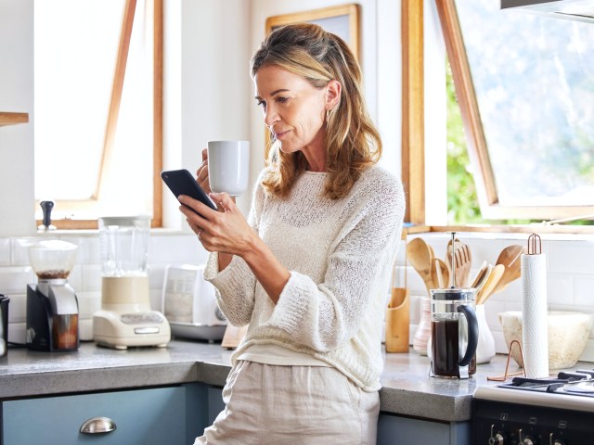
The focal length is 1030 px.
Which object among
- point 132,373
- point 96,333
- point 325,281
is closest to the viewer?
point 325,281

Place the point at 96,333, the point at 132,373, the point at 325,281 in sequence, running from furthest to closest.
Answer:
the point at 96,333
the point at 132,373
the point at 325,281

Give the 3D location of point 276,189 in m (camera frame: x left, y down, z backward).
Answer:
(0.05, -0.08, -2.56)

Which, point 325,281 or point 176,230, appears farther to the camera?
point 176,230

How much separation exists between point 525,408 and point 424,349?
844 millimetres

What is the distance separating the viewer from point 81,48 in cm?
391

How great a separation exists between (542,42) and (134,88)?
5.16 ft

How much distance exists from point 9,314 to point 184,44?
3.91 feet

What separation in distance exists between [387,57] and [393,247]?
1.41 metres

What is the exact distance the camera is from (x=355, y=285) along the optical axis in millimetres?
2250

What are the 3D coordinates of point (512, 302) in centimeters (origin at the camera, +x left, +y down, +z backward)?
(-67, 25, -318)

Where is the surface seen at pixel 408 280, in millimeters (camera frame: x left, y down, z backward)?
(-379, 196, -3494)

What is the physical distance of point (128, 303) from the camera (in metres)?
3.50

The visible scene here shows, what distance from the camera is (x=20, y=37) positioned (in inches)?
137

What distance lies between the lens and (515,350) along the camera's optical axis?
2871 mm

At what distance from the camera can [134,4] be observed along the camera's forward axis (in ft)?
12.9

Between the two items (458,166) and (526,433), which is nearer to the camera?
(526,433)

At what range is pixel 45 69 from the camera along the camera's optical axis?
384 cm

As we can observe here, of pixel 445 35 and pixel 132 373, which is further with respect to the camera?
pixel 445 35

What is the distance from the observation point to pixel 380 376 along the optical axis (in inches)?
102

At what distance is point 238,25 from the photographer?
4039 millimetres

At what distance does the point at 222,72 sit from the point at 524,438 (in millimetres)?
2138

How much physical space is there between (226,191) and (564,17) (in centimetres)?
103
